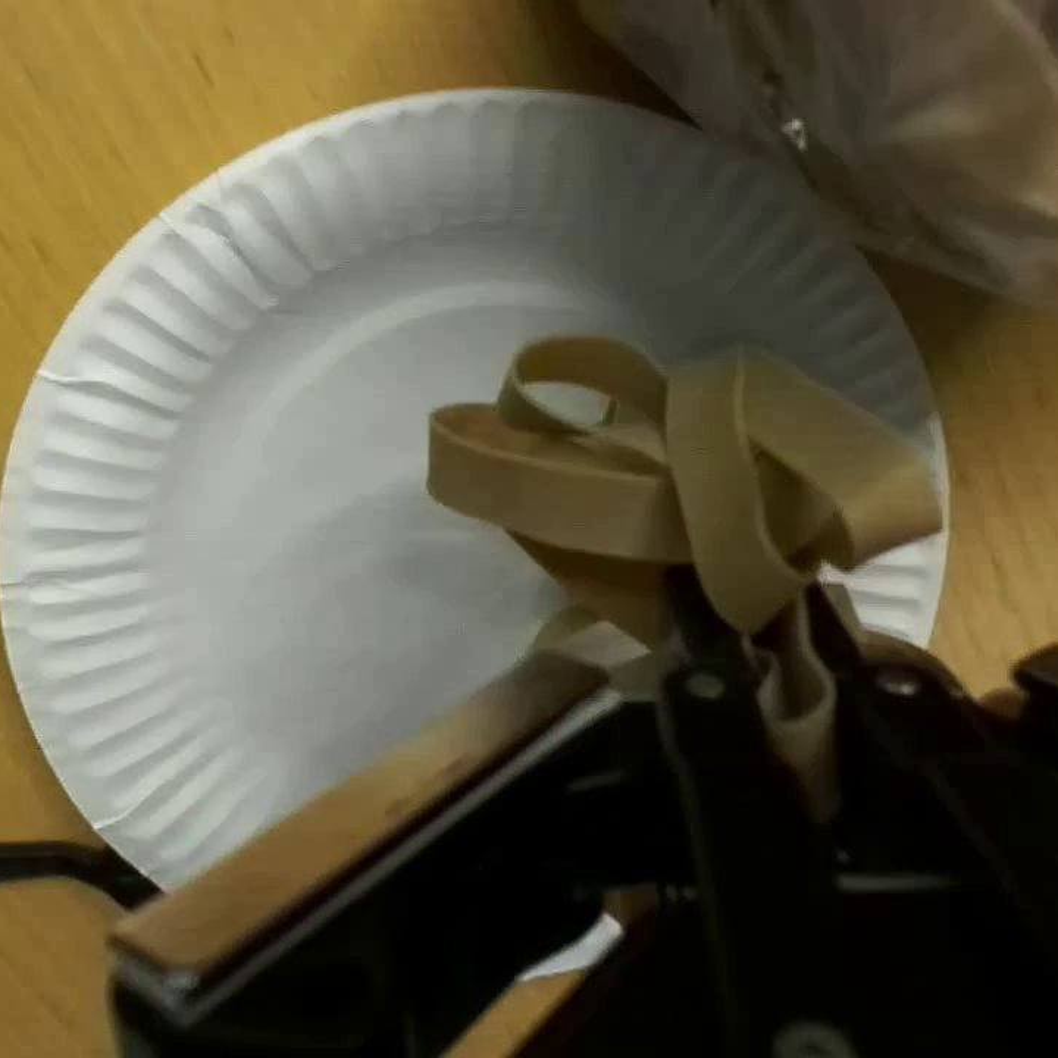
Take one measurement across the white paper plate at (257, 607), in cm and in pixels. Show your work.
Physical size ~ 20.7 cm
Edges: (3, 625), (813, 211)
Size in pixels = sqrt((813 - 3)**2 + (625 - 211)**2) = 910 px
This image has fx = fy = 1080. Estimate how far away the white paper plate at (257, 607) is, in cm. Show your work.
Depth = focal length * physical size / size in pixels = 1080 * 20.7 / 910 = 24.6 cm
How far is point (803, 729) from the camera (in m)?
0.128
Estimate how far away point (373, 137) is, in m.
0.226
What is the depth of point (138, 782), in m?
0.266
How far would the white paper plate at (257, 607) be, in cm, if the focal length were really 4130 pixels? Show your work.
Depth = focal length * physical size / size in pixels = 4130 * 20.7 / 910 = 93.9 cm
